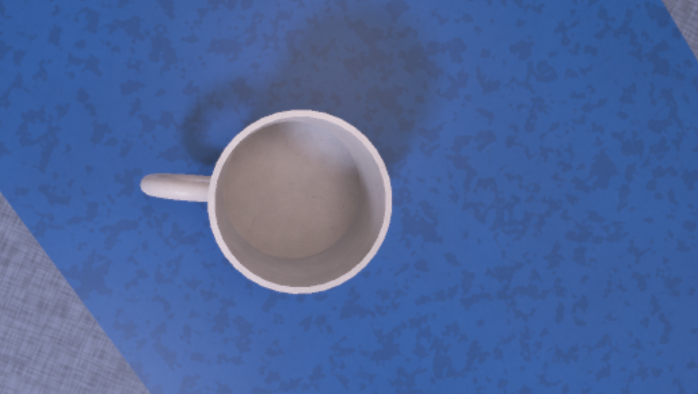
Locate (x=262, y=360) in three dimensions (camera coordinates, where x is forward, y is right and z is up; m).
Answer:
(0.418, -0.052, -0.099)

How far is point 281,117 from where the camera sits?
322mm

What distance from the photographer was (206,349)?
413 millimetres

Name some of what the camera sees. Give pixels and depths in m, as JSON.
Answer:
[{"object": "mug", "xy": [293, 201], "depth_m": 0.409}]

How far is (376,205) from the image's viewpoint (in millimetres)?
359

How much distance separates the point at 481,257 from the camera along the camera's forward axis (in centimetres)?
43.1

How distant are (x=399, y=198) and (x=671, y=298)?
7.51 inches

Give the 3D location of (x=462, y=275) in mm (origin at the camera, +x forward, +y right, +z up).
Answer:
(431, 70, -49)

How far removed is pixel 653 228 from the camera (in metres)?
0.445

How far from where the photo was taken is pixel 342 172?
41.1 cm

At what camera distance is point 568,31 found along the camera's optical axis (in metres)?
0.427

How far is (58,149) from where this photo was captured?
1.288 feet
